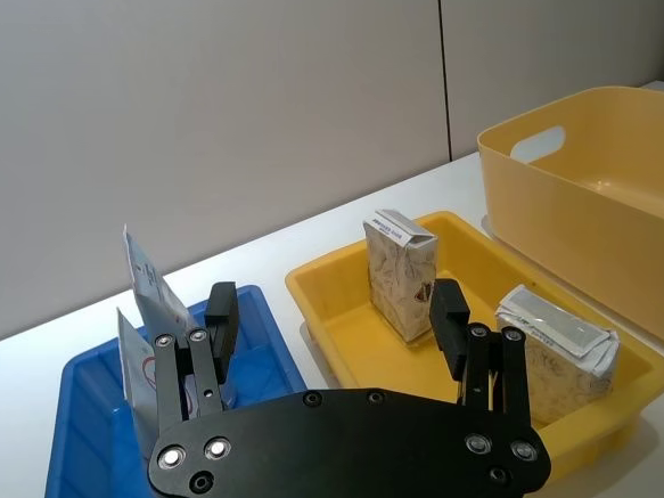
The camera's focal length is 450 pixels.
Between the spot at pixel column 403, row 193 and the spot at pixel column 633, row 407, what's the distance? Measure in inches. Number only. 18
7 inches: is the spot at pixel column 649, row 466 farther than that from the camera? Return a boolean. True
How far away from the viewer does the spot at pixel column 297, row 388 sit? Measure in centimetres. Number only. 32
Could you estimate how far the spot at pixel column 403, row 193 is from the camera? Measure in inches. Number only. 27
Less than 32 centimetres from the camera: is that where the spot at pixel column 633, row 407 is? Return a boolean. True
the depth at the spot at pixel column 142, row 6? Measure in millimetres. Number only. 437
